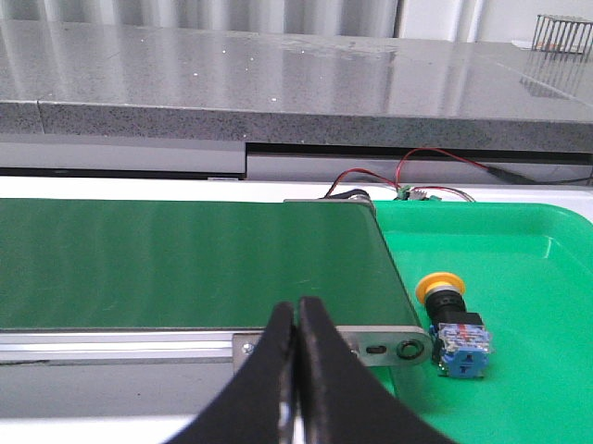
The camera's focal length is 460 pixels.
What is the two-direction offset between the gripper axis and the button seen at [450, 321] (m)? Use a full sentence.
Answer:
It's 0.105 m right and 0.113 m down in the gripper's frame.
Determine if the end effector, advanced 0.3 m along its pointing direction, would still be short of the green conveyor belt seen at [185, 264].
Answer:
No.
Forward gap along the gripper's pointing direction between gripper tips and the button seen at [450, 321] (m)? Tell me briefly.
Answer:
0.175 m along the approach axis.
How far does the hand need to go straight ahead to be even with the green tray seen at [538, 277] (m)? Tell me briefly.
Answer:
Roughly 0.275 m ahead of the tips.
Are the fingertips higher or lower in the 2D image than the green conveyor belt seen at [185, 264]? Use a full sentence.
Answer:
The fingertips are lower in the 2D image.
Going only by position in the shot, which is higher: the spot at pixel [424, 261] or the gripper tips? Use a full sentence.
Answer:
The spot at pixel [424, 261] is higher in the shot.
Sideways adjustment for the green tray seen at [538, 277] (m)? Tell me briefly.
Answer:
Estimate: 0.218 m right.
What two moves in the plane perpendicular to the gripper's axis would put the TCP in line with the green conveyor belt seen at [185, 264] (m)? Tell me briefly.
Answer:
Move the gripper 0.076 m left and 0.068 m down.
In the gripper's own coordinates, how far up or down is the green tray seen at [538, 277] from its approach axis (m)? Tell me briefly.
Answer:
Move the gripper 0.132 m down.
